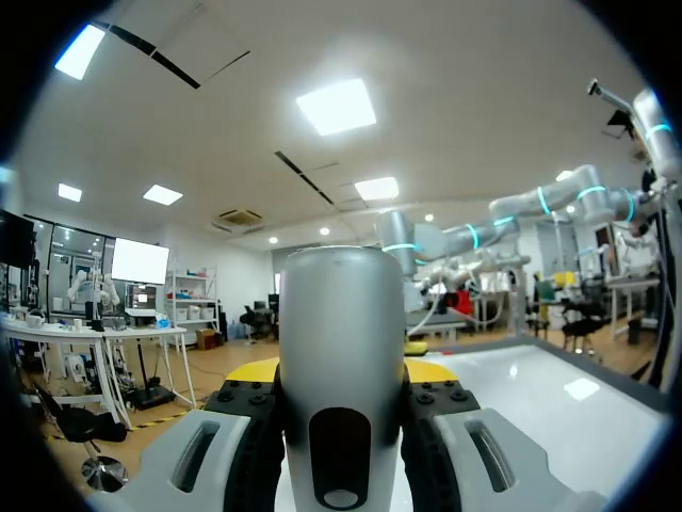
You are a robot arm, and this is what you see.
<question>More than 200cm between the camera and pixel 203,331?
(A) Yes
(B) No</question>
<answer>A</answer>
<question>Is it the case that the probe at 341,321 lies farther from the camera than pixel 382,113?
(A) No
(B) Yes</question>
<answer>A</answer>
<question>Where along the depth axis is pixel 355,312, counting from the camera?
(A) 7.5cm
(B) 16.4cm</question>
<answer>A</answer>
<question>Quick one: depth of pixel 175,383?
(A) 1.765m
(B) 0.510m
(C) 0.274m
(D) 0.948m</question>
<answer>A</answer>
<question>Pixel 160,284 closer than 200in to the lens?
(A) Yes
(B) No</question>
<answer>A</answer>
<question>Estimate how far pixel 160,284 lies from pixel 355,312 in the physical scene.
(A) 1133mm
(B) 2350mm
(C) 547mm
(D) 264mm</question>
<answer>B</answer>
